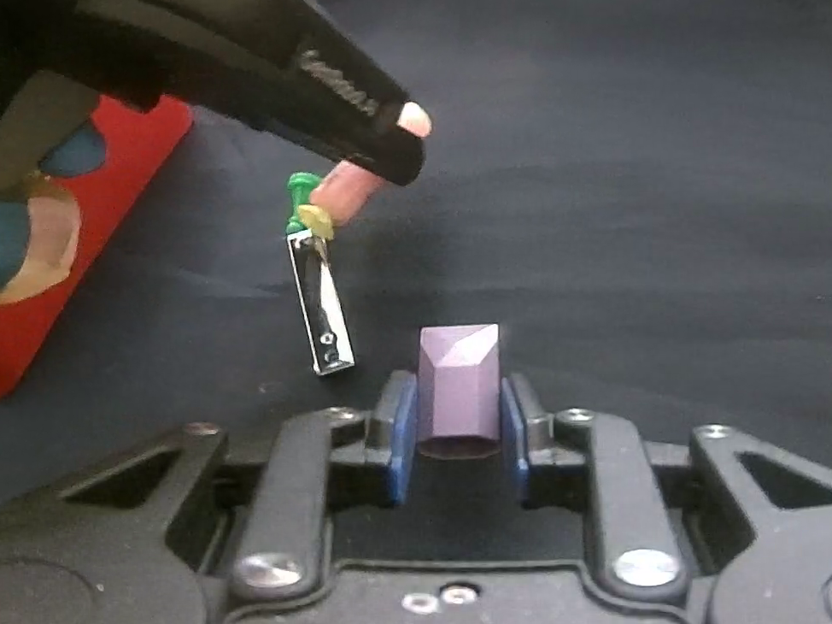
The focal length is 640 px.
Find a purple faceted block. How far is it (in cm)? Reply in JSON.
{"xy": [459, 386], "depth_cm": 12.7}
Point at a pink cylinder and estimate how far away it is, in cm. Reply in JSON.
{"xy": [347, 190], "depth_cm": 20.1}
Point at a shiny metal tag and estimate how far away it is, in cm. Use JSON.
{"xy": [325, 318], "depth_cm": 20.1}
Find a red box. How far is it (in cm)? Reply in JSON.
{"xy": [44, 325], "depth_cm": 22.5}
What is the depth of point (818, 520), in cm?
6.0
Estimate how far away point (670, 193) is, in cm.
22.2
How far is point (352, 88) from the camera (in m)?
0.123
